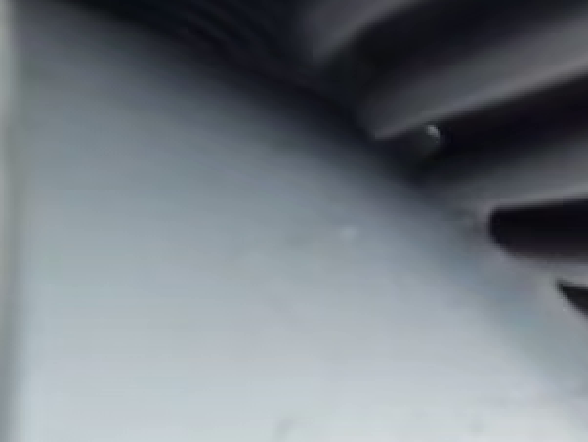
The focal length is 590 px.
Question: Depth reading at the spot at (510, 333)? I need it in centimeters. Format: JSON
Answer: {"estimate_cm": 6.7}

Question: distance from camera to the spot at (506, 212)? I need it in centimeters. Format: JSON
Answer: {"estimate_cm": 6.9}

Question: camera to the spot at (458, 192) distance pls
I need it in centimeters. Format: JSON
Answer: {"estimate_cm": 6.8}

Question: The spot at (59, 63) — depth? I need it in centimeters. Format: JSON
Answer: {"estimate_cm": 6.5}

Question: Can you measure the spot at (442, 161) to the spot at (458, 192)? I need it in centimeters. Format: JSON
Answer: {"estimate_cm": 0.4}

Question: I want to know how far the spot at (442, 161) is from the camera. I need it in centimeters. Format: JSON
Answer: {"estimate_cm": 6.8}

